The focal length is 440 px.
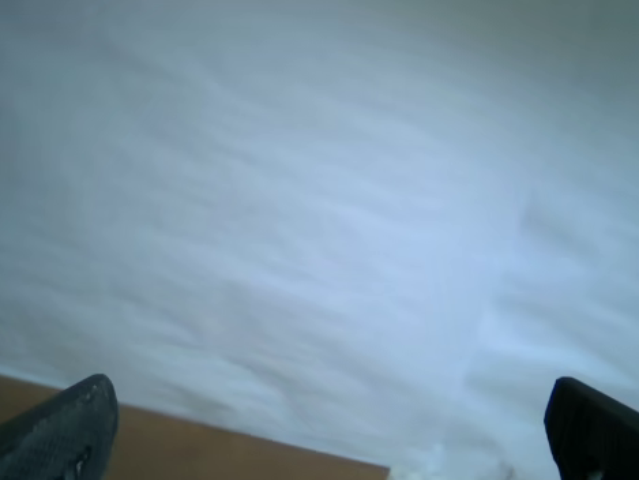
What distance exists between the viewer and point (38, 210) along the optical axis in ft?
2.014

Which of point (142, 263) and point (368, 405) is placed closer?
point (142, 263)

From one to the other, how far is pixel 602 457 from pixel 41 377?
0.745 meters

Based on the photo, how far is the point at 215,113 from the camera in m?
0.603

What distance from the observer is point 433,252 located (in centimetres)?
64.5

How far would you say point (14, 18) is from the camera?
0.581 m

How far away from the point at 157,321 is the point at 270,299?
16.6cm

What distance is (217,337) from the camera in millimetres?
645

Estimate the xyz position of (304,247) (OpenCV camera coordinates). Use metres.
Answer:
(-0.021, 0.011, 0.633)

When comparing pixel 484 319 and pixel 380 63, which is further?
pixel 484 319

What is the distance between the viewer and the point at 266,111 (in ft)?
1.982

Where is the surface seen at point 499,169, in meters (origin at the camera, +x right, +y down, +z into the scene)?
(0.258, -0.101, 0.627)

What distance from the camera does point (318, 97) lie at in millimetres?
604

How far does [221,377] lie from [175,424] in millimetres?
92

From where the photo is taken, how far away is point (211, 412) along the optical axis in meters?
0.661

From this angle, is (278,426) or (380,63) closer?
(380,63)

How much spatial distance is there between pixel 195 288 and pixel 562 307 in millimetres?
549
